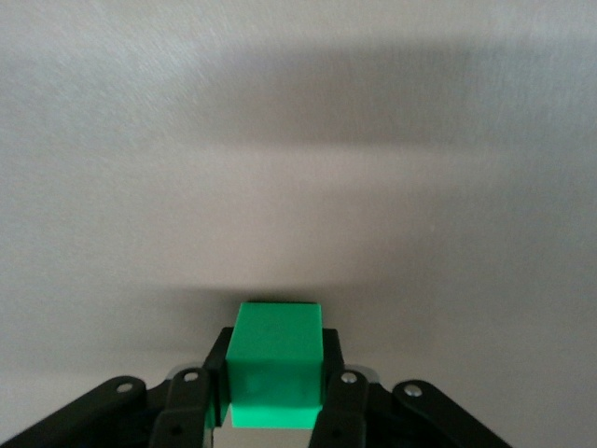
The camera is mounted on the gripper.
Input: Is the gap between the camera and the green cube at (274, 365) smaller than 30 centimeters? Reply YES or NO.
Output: YES
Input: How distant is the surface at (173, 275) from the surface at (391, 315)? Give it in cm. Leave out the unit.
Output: 9.4
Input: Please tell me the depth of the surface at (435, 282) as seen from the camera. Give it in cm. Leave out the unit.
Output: 15.0
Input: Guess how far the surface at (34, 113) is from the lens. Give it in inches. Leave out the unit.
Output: 5.2
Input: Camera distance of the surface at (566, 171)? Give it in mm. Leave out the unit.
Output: 134
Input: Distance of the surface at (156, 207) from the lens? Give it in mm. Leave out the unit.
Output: 142
